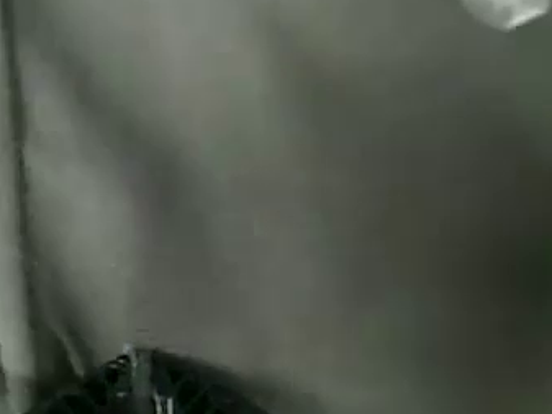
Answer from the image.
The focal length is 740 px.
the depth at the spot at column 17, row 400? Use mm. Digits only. 126
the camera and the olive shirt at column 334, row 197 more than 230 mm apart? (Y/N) N.
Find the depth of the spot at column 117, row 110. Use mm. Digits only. 118
